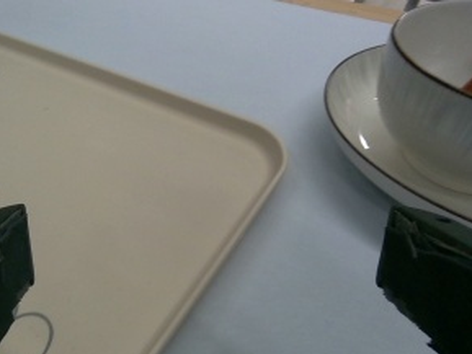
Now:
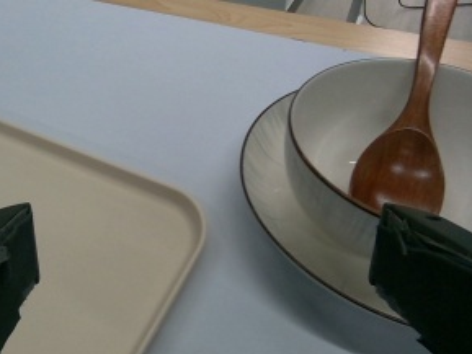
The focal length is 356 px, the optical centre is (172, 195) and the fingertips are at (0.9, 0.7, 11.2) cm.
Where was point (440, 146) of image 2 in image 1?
out of view
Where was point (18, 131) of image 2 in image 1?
[90, 69]
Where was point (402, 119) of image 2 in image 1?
out of view
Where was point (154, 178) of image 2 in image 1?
[231, 114]
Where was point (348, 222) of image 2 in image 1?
[462, 125]
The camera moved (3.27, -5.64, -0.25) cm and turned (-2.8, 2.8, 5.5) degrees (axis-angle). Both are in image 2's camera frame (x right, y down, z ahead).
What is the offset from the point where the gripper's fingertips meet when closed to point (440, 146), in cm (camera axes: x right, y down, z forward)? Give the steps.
Match in image 1: out of view, so can't triangulate
Estimated depth ≈ 19.1 cm
Right of the camera = (x - centre x) × depth / focal length = (440 - 172) × 19.1 / 356 = 14.4 cm
Down from the camera = (y - centre y) × depth / focal length = (146 - 195) × 19.1 / 356 = -2.6 cm
Offset = (right, down, depth) - fingertips = (14.4, -2.6, 19.1) - (0.9, 0.7, 11.2) = (13.5, -3.3, 7.9) cm
If I closed now, would that point be between the fingertips? no
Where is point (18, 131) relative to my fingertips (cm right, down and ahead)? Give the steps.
Match in image 1: (90, 69)
Lens distortion: small
With the camera's turn undone = (90, 69) rotated by (2.8, -2.8, -5.5) degrees = (57, 57)
Parallax in y = 57 - 131 = -74 px
Pixels from centre = 57 - 195 = -138 px
Depth = (focal length × move down - pixels from centre × move ahead) / parallax = (356 × (-5.64) - (-138) × (-0.25)) / (-74) = (-2007.84 - 34.5) / (-74) = -2042.34 / (-74) = 27.6 cm
Right of the camera = (x - centre x) × depth / focal length = (18 - 172) × 27.6 / 356 = -11.9 cm
Down from the camera = (y - centre y) × depth / focal length = (131 - 195) × 27.6 / 356 = -5.0 cm
Offset = (right, down, depth) - fingertips = (-11.9, -5.0, 27.6) - (0.9, 0.7, 11.2) = (-12.8, -5.7, 16.4) cm
If I closed now, would that point be between the fingertips? no
